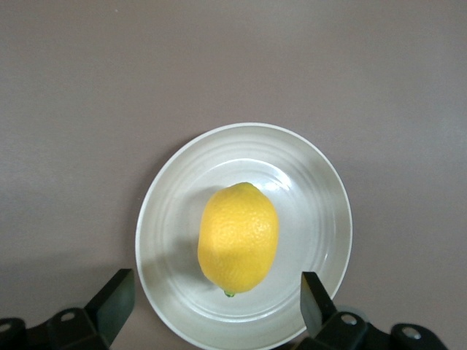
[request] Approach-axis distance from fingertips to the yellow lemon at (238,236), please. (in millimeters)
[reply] 31 mm more.
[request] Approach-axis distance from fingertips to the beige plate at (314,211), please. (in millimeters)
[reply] 109 mm more.
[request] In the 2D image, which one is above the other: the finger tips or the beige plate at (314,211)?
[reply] In the 2D image, the beige plate at (314,211) is above the finger tips.
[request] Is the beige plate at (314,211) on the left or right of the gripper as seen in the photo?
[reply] Right, that's it.
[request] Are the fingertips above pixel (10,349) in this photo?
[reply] Yes.
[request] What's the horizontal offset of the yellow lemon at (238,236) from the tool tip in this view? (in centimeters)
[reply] 1.2 cm to the right, more or less.
